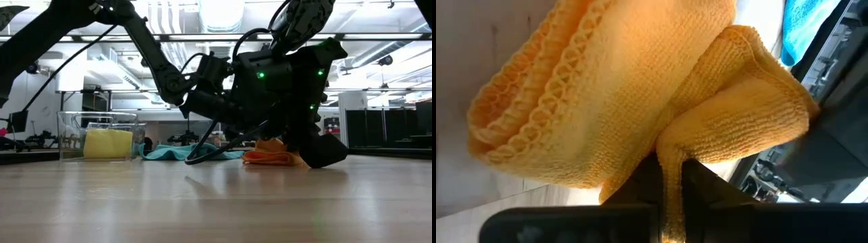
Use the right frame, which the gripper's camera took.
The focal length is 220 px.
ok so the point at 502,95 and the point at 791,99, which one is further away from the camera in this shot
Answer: point at 791,99
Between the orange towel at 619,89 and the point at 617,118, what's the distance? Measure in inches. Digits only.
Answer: 0.5
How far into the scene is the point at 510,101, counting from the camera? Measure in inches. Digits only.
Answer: 2.8
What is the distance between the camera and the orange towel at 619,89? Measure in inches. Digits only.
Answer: 3.4
